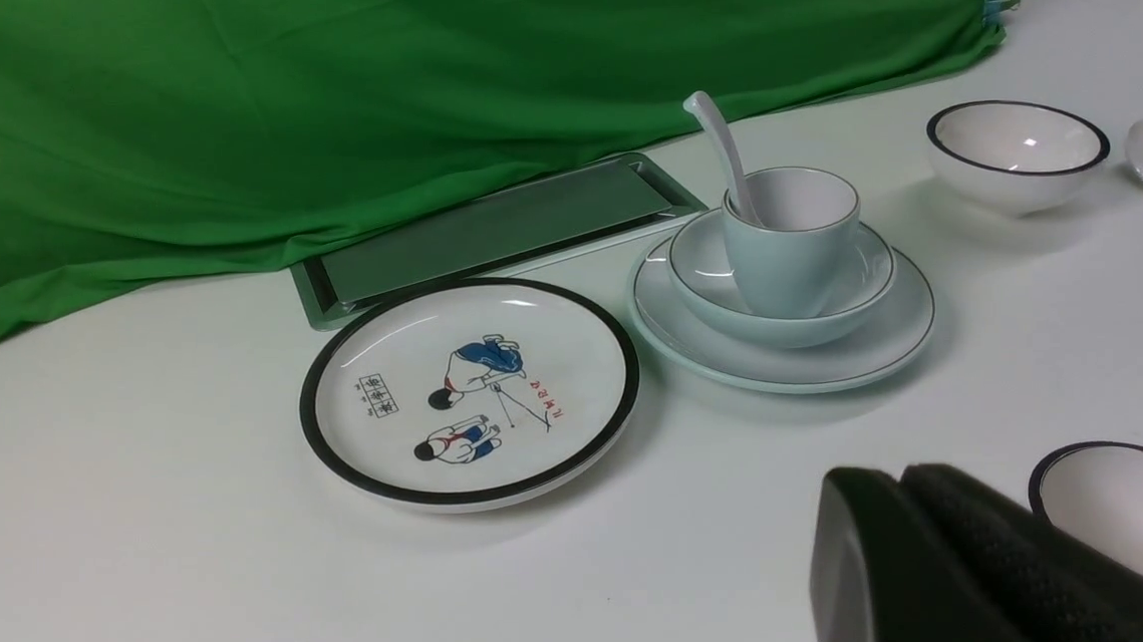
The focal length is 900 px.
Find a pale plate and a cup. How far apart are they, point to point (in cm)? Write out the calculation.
Pale plate: at (470, 389), depth ≈ 52.6 cm
Cup: at (787, 251), depth ≈ 49.0 cm
Difference across the image ≈ 19.1 cm
Depth difference = 52.6 − 49.0 = 3.6 cm
Straight-line distance = √(difference across the image² + depth difference²) = √(19.1² + 3.6²) = 19.4 cm
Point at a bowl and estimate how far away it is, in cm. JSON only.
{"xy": [1019, 153], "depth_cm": 65.8}
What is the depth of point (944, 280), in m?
0.59
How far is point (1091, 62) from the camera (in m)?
0.84
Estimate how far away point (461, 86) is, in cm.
68.0
